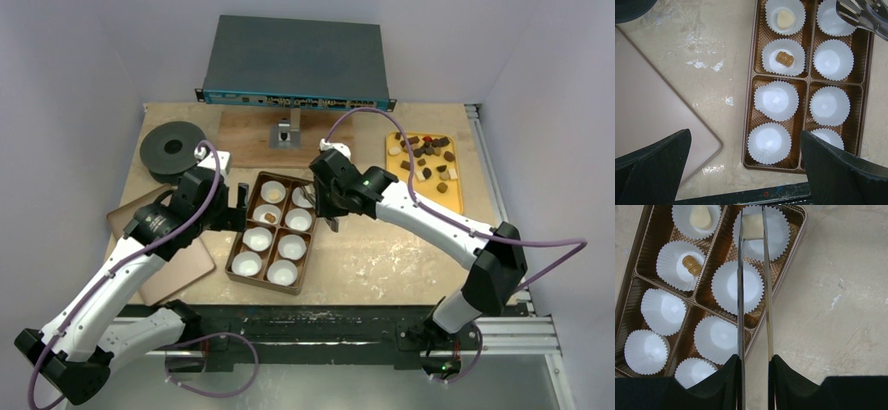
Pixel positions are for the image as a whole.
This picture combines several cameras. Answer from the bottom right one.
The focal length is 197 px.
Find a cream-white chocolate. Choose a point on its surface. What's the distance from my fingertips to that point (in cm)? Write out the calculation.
Where the fingertips would meet: at (756, 357), depth ~ 14.6 cm
Cream-white chocolate: at (754, 225), depth ~ 16.8 cm
Ahead = object depth - fingertip depth = 16.8 - 14.6 = 2.2 cm
Right of the fingertips ~ -0.2 cm
Down from the fingertips ~ -10.7 cm
Distance = sqrt(ahead**2 + right**2 + down**2) = sqrt(2.2**2 + (-0.2)**2 + (-10.7)**2) = 10.9 cm
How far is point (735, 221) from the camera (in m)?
0.259
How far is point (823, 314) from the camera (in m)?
0.283
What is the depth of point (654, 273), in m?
0.288
